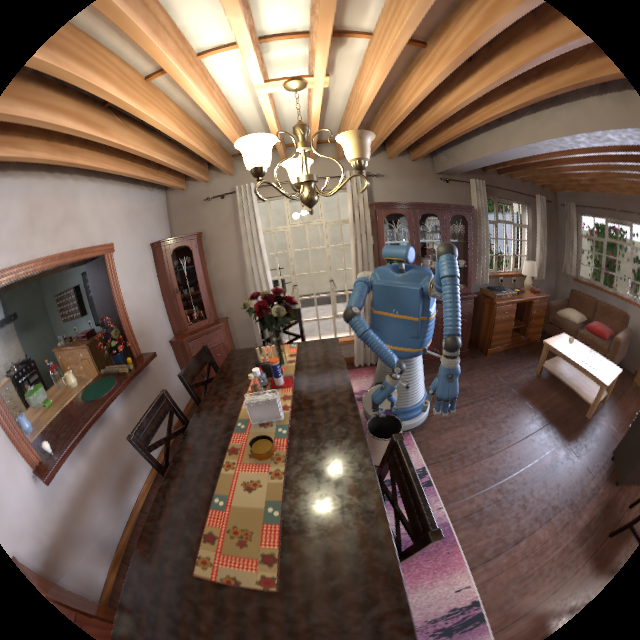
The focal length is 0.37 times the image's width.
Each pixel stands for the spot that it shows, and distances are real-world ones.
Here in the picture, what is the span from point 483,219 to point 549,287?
2.232 meters

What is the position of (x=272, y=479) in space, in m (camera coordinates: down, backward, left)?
(0.605, -0.739, 0.180)

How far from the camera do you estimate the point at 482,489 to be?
3.394 feet

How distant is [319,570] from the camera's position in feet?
1.306

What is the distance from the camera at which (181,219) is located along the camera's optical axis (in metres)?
2.169

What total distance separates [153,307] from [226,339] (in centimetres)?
89.8

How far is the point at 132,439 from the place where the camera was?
70.6 centimetres

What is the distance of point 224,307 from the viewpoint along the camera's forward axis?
2.569 m

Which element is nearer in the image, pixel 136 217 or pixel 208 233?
pixel 136 217

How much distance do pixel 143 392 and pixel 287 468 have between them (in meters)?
1.587

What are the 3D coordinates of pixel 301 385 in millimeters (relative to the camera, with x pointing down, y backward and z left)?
(376, -1316, 106)

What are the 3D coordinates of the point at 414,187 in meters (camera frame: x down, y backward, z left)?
(-1.475, -2.190, -1.052)

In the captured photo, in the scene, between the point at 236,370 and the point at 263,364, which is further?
the point at 236,370

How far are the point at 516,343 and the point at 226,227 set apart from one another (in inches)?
155.22

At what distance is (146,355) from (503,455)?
9.746 ft

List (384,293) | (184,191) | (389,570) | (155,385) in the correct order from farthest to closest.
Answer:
(184,191)
(155,385)
(384,293)
(389,570)

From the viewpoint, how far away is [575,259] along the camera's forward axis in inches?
80.32

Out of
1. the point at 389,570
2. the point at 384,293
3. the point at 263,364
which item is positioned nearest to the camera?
the point at 389,570

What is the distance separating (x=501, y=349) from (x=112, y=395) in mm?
3993

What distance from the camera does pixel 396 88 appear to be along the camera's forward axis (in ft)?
3.071

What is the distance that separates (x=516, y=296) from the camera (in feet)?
7.537

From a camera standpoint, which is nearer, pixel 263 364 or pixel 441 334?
pixel 263 364

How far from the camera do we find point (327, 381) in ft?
4.349
